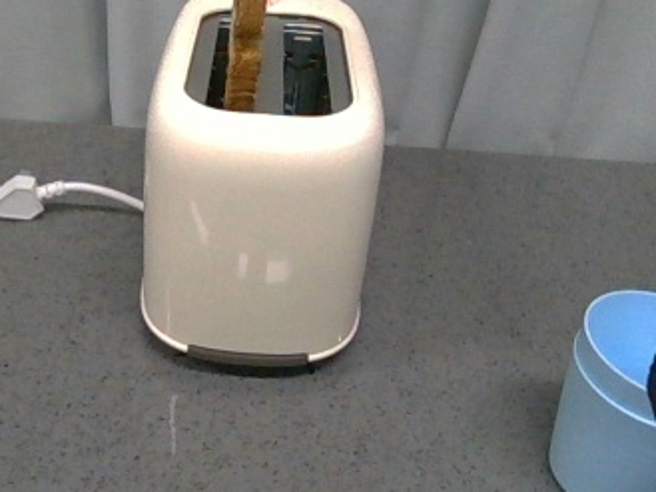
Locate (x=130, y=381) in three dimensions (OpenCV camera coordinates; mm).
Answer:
(-115, 79, 458)

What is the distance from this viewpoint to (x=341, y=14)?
20.39 inches

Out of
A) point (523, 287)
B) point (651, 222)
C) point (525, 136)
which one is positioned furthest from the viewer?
point (525, 136)

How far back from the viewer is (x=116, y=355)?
47.3cm

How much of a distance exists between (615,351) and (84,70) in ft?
1.59

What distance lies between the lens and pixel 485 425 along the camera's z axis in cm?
46.8

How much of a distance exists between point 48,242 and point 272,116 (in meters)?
0.24

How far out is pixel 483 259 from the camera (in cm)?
60.0

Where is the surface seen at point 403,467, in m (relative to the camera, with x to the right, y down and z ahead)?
(0.039, 0.118, 0.437)

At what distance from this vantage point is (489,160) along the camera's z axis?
0.73m

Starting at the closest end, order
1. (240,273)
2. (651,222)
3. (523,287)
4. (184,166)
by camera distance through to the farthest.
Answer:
(184,166), (240,273), (523,287), (651,222)

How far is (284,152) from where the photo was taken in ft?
1.28

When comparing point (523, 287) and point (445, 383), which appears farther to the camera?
point (523, 287)

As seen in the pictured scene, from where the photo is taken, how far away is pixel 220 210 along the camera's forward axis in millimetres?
405

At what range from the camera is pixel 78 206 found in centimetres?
59.3

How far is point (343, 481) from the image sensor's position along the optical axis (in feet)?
1.39

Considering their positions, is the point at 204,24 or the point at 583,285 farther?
the point at 583,285

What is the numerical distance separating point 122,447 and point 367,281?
213 millimetres

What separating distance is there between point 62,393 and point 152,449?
2.58 inches

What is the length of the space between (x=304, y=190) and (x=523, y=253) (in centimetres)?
26.7

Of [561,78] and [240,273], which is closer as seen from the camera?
[240,273]

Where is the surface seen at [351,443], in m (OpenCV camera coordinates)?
(0.012, 0.108, 0.446)

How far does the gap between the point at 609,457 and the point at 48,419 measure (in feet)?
0.94
